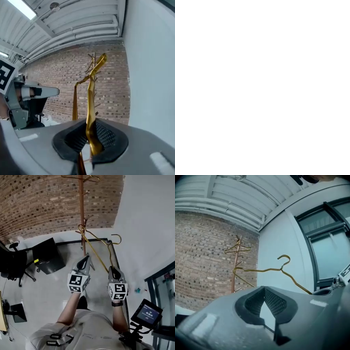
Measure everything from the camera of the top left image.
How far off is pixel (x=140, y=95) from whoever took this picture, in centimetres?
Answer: 62.6
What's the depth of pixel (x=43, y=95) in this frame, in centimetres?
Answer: 14.9
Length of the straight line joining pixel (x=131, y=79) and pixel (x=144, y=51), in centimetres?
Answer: 56.5
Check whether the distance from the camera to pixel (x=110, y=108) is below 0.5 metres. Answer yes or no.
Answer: No.
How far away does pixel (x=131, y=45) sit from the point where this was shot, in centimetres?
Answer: 77.3
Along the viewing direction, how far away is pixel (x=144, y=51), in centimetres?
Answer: 46.9
